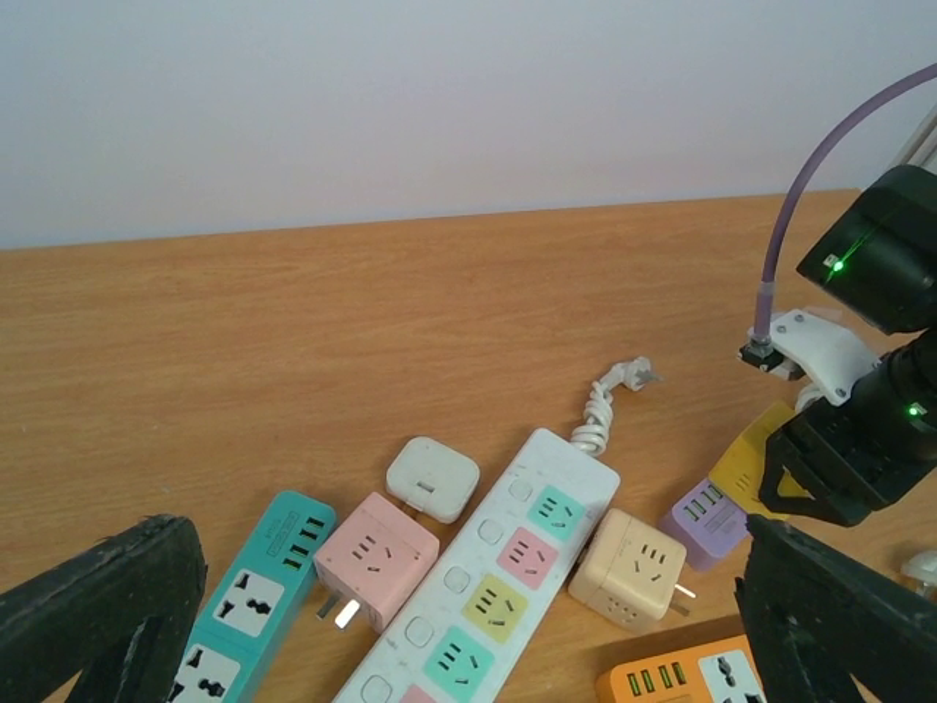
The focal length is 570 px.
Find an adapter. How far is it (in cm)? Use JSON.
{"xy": [378, 555], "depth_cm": 36.5}
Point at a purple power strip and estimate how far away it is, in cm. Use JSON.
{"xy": [704, 520], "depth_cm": 43.0}
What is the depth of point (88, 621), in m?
0.068
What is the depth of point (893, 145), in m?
0.771
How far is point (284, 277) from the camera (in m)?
0.597
